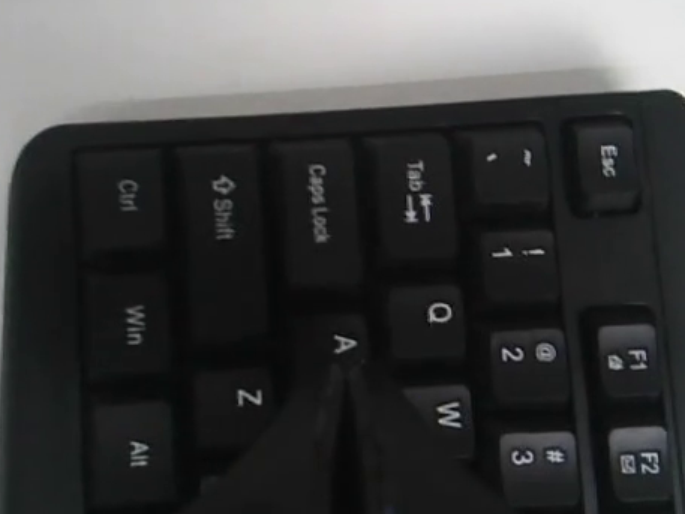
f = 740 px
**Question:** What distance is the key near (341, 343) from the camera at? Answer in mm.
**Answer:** 142mm

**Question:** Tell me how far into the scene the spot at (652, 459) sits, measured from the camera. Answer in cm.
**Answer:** 14.1cm

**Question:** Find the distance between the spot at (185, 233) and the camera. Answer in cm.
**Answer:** 14.4cm

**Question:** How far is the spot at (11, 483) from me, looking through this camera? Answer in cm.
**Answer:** 14.4cm

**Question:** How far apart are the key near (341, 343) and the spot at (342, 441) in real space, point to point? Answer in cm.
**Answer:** 4.4cm

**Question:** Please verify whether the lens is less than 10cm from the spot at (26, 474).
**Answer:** no

